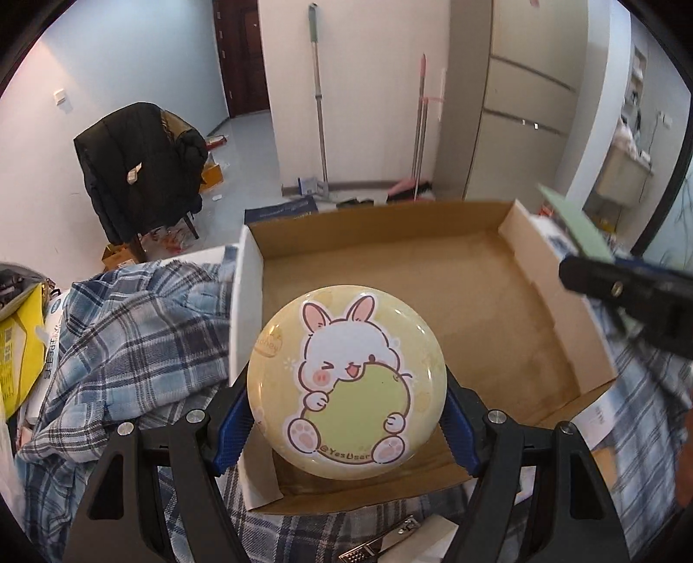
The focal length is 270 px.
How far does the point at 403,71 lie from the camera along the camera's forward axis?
3.210 feet

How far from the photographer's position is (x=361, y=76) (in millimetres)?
1011

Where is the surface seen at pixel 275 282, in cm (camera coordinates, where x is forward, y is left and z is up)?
(20.2, 5.5, 0.8)

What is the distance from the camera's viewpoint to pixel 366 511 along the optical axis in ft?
0.366

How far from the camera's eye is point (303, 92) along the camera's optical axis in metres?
1.070

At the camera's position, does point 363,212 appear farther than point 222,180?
No

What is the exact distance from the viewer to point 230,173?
6.155 feet

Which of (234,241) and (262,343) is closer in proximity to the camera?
(262,343)

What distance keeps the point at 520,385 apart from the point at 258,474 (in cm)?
17.2

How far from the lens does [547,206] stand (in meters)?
1.129

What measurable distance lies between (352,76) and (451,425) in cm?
145.8

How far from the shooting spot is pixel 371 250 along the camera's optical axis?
21.9cm

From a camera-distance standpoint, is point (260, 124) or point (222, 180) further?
point (260, 124)

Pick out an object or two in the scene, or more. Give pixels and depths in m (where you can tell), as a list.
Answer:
- metal nail clipper (381, 541)
- green case (572, 221)
- open cardboard box (477, 303): 0.188 m
- yellow bag (17, 347)

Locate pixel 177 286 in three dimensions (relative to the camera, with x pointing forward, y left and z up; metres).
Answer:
(0.191, 0.141, 0.005)

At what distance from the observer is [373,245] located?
0.724ft

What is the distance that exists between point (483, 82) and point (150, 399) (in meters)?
1.260

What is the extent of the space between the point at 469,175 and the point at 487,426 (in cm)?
124.1
